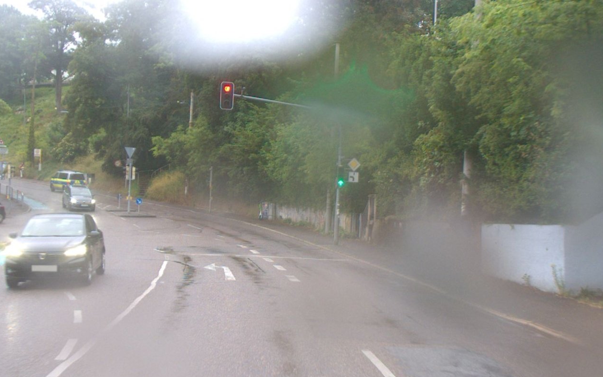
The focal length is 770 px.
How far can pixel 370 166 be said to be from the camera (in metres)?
33.5

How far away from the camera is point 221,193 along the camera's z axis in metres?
60.7

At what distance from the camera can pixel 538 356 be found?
1031 cm

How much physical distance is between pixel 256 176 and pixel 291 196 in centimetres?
414

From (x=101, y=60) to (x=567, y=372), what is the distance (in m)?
75.5

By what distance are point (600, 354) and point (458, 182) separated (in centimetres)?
1446

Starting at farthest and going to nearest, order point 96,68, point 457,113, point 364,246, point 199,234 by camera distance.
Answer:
point 96,68 > point 199,234 > point 364,246 > point 457,113

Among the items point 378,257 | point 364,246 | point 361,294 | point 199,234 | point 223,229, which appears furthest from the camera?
point 223,229

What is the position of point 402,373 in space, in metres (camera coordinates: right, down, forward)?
(1.08, 1.89, 8.22)

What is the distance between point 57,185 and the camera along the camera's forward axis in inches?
2871

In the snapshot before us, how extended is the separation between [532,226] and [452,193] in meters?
6.61

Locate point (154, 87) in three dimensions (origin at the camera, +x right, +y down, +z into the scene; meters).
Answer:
(-15.14, -9.98, 79.45)

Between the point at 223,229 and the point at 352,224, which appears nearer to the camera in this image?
the point at 352,224

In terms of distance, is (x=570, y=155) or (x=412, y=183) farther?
(x=412, y=183)

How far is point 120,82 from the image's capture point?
74.5 m

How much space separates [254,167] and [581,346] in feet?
129

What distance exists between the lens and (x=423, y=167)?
94.1ft

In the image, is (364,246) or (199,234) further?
(199,234)

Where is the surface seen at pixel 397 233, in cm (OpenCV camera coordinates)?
(379, 171, 3053)

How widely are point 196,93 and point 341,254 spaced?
3364 cm

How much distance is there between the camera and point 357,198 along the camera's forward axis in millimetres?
38065

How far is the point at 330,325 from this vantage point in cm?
1184

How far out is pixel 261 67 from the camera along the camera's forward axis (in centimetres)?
5352
